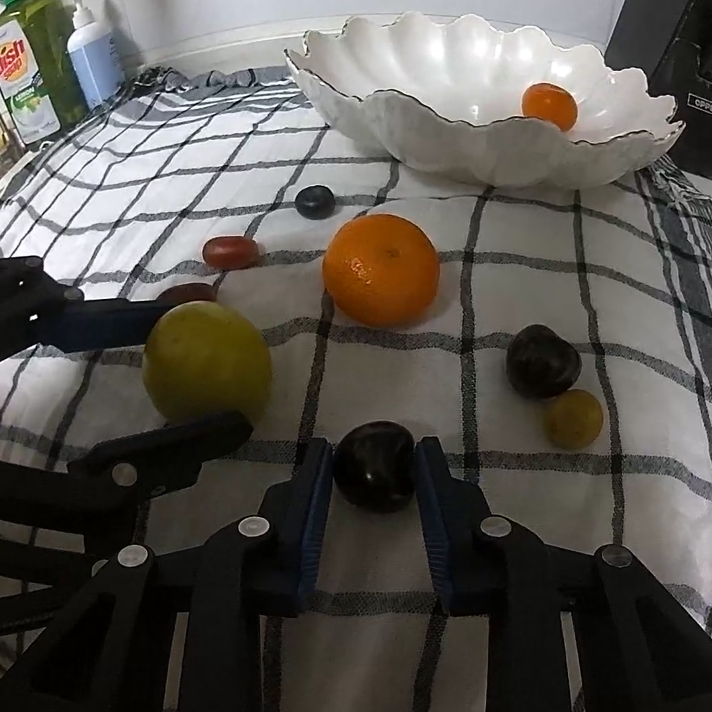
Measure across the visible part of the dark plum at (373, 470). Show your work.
True size ≈ 2.8 cm
Edges: (373, 421), (373, 512)
Size in the image = 512 − 421 = 91 px
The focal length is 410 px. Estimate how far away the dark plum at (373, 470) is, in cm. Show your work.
Depth = focal length × true size / size in the image = 410 × 2.8 / 91 = 12.6 cm
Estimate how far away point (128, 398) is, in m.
0.16
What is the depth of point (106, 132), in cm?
35.0
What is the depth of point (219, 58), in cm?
38.2
